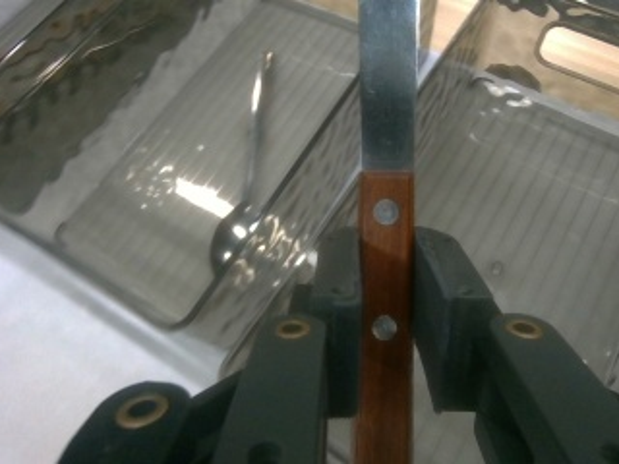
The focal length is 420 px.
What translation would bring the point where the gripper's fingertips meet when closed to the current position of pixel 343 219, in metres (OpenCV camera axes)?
(-0.003, -0.012, 0.080)

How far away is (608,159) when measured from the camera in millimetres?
252

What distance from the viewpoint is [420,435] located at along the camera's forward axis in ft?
0.687

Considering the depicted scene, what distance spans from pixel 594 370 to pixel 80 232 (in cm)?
31.6

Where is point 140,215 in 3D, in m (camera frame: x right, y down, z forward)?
(-0.109, -0.011, 0.285)

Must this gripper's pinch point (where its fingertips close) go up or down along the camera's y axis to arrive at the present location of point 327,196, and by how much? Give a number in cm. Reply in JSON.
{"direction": "up", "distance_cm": 2.8}

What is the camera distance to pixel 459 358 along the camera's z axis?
2.78 inches

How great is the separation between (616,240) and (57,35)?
35.3 centimetres

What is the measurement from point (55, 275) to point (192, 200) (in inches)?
3.77

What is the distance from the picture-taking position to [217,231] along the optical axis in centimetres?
27.2

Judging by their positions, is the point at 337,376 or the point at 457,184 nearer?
the point at 337,376

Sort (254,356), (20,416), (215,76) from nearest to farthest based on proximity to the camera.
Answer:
1. (254,356)
2. (20,416)
3. (215,76)

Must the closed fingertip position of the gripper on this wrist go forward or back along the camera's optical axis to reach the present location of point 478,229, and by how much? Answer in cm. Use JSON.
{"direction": "forward", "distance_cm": 13.5}

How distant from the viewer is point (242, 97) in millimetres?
313

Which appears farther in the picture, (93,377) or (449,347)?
(93,377)

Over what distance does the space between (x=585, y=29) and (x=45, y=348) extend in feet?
1.189

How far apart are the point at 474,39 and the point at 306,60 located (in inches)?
5.01

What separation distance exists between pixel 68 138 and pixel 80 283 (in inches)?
3.53

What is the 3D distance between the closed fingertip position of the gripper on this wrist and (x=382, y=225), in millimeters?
24

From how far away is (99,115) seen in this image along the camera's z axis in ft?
0.918

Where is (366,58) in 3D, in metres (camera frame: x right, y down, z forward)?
(0.012, -0.035, 0.083)

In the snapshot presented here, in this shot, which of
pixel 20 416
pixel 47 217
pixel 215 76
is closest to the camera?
pixel 20 416

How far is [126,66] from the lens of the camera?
28.1cm

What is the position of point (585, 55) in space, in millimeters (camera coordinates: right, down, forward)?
(164, -106, 235)

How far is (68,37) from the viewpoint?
0.267 meters

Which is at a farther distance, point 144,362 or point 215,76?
point 215,76

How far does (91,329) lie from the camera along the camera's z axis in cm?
26.0
